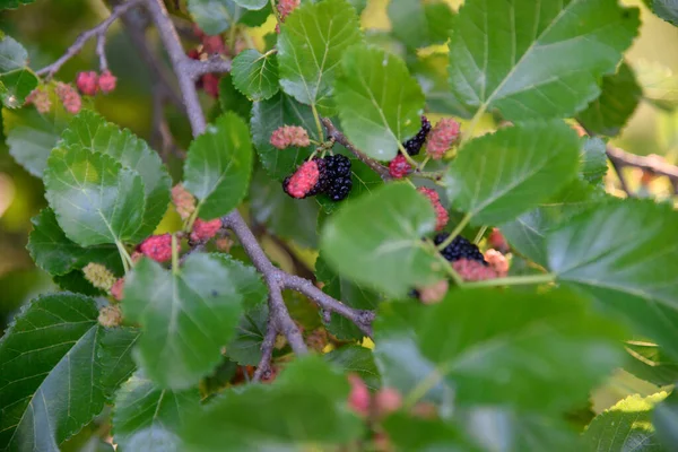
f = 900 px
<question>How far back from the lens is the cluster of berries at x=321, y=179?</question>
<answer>14.0 inches.</answer>
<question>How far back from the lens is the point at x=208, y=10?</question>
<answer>16.7 inches.</answer>
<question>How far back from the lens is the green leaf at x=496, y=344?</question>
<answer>9.8 inches.</answer>
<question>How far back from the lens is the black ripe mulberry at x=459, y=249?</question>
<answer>12.2 inches.</answer>
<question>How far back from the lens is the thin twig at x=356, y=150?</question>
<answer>14.1 inches.</answer>
